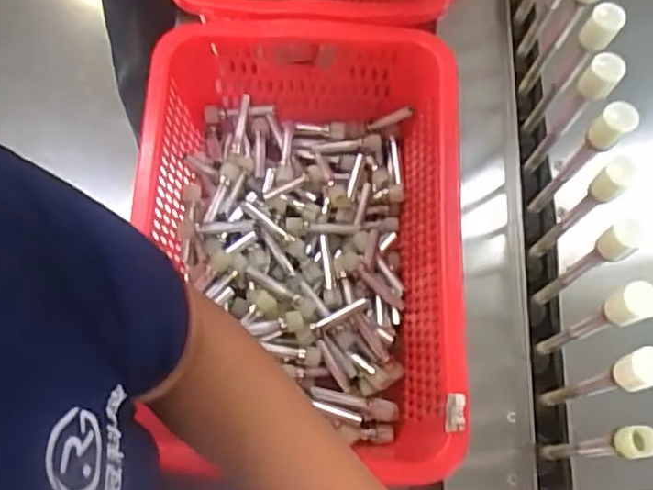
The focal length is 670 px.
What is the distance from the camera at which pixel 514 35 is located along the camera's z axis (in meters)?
0.841

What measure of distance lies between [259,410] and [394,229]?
45.8 cm

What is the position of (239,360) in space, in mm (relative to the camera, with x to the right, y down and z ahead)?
(-62, 83, 474)

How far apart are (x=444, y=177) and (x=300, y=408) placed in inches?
16.67

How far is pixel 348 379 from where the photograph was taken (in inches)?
31.53

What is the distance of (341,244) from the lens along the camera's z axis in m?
0.858

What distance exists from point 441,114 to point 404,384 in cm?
32.4

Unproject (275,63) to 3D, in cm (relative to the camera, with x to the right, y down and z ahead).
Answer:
(-6.5, -23.0, 85.2)

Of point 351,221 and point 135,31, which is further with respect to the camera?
point 135,31

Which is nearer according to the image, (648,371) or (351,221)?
(648,371)

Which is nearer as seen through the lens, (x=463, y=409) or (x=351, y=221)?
(x=463, y=409)

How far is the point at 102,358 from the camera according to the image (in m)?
0.305

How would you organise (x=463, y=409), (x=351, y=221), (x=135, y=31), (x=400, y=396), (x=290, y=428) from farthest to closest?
1. (x=135, y=31)
2. (x=351, y=221)
3. (x=400, y=396)
4. (x=463, y=409)
5. (x=290, y=428)

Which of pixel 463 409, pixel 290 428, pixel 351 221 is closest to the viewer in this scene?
pixel 290 428

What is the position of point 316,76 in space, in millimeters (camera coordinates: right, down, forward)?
(-14, -224, 895)

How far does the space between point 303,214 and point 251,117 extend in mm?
154

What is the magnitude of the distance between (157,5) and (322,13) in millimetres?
307

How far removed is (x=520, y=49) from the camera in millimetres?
814

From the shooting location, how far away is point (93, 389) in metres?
0.294

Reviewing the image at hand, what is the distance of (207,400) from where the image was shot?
0.462 metres

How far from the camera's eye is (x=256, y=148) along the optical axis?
0.897m

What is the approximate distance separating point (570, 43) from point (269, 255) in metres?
0.401

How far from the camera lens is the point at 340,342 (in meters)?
0.808
